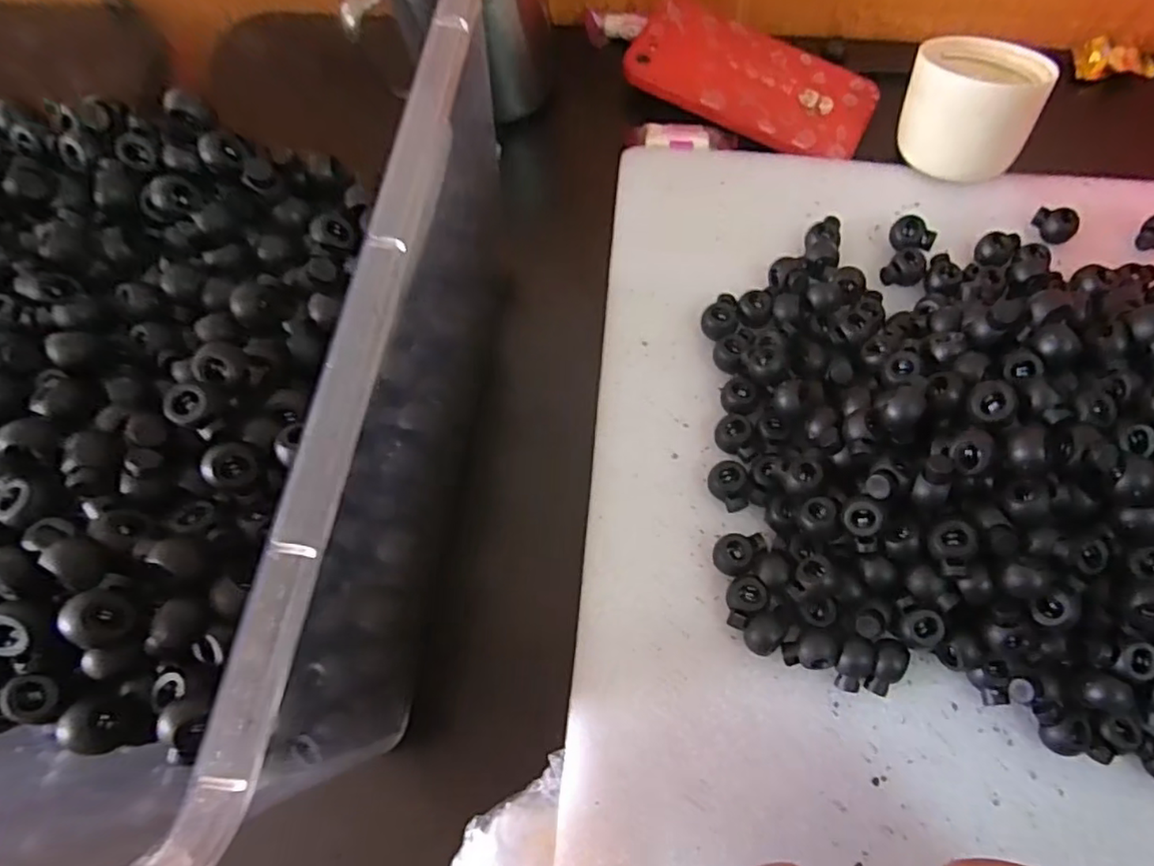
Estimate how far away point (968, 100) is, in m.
0.30
